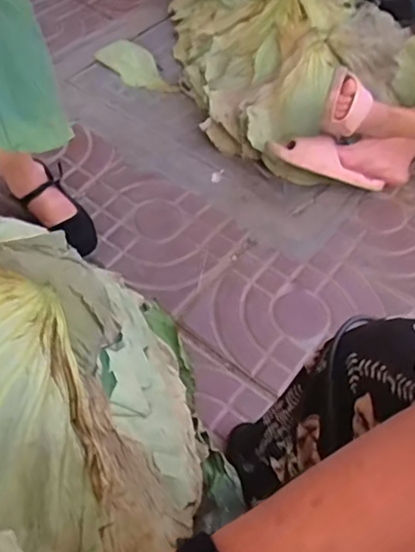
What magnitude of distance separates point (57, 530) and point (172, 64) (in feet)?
3.80

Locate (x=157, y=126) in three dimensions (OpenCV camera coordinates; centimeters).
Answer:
(-11.4, -33.9, 127.8)

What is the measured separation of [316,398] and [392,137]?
0.87 meters

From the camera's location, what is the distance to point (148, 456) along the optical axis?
2.108ft

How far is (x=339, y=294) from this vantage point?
1.03 meters

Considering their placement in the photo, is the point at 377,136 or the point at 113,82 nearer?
the point at 377,136

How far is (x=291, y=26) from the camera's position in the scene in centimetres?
125.8

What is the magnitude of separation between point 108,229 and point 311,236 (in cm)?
38.9

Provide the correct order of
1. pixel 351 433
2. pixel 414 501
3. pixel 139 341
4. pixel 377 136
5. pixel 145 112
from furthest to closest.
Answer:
pixel 145 112
pixel 377 136
pixel 139 341
pixel 351 433
pixel 414 501

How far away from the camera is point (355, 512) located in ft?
0.96

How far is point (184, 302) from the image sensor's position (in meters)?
0.99

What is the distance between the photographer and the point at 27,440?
1.787ft

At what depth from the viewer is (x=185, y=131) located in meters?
1.26

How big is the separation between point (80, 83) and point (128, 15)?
33.3 cm

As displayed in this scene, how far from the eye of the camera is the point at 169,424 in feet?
2.58

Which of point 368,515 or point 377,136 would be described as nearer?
point 368,515

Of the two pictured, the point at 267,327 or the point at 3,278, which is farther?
the point at 267,327

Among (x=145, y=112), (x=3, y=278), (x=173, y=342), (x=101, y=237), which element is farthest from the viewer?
(x=145, y=112)

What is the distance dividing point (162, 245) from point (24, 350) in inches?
19.62

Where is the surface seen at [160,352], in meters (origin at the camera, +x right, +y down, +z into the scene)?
(-0.069, 0.111, 0.843)

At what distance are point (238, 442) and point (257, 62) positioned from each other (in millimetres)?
838

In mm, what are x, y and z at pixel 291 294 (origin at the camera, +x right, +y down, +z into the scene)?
(149, 32, 1033)

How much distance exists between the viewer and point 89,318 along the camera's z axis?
2.240 ft
